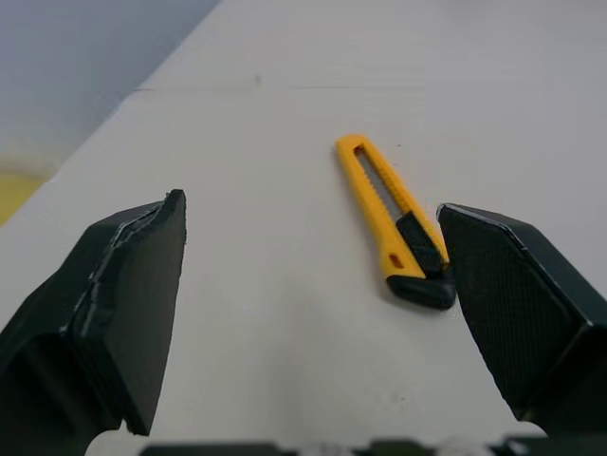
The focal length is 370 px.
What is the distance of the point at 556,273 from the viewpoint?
61 millimetres

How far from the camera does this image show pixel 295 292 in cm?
17.3

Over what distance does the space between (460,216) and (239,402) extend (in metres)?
0.10

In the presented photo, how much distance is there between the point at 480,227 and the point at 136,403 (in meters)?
0.07

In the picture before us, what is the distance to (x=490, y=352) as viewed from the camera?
0.08 metres

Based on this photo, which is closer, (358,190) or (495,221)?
(495,221)

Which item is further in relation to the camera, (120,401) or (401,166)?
(401,166)

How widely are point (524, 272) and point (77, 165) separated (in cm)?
30.4

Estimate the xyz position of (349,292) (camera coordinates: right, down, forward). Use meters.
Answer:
(0.021, 0.030, 0.170)

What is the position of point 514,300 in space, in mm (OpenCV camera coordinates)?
(38, 14, 68)

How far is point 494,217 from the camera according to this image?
0.261 feet

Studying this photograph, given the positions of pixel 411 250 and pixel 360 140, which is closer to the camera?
pixel 411 250

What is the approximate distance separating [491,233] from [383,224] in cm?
11.8

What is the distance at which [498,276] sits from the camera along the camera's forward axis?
72mm

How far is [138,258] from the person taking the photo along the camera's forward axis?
0.07 m

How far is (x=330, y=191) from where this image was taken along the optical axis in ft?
0.73

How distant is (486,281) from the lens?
77mm
